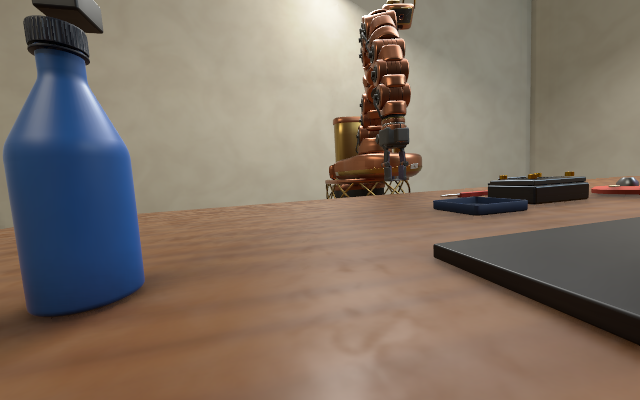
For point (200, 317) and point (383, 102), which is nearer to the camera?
point (200, 317)

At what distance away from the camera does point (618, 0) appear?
90.54 inches

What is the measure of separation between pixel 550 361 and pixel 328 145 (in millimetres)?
2508

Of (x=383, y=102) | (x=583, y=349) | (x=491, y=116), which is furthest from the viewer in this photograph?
(x=491, y=116)

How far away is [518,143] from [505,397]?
386.2cm

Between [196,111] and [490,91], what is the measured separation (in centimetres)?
314.2

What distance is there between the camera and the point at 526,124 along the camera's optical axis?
10.171ft

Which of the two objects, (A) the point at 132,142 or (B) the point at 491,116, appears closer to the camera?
(A) the point at 132,142

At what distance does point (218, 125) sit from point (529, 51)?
3622 millimetres

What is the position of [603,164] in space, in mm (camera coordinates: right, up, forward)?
(2732, 342, 2483)

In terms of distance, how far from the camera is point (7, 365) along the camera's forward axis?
0.126m

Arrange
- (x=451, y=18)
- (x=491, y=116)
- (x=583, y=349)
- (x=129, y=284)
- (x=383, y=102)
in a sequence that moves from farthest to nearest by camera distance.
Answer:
(x=491, y=116) > (x=451, y=18) > (x=383, y=102) > (x=129, y=284) > (x=583, y=349)

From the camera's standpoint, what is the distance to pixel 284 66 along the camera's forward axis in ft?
7.849

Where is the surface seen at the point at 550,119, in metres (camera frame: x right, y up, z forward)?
(2.591, 0.905, 2.895)

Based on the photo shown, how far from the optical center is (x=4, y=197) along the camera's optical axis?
197.2 cm

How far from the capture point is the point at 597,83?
248.1cm

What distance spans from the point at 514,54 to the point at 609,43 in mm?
779

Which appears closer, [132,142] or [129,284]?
[129,284]

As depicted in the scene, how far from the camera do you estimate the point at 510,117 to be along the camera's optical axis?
3.038 metres

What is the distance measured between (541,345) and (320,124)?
8.279 feet

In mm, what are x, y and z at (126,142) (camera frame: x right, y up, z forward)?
(-1605, 477, 2136)

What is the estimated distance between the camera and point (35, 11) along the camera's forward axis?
1.939 metres

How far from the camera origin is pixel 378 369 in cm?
11.0
